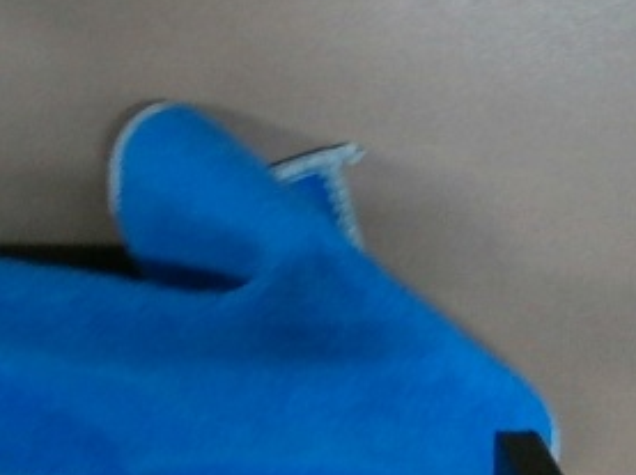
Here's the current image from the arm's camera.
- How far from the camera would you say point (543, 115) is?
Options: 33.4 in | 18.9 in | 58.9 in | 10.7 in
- 10.7 in
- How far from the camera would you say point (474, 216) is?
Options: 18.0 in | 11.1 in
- 11.1 in
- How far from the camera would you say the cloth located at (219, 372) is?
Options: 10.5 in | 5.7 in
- 10.5 in
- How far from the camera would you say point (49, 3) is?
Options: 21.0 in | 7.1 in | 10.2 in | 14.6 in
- 10.2 in
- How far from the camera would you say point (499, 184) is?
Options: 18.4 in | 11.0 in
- 11.0 in
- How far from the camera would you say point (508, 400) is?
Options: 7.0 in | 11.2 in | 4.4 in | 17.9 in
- 11.2 in
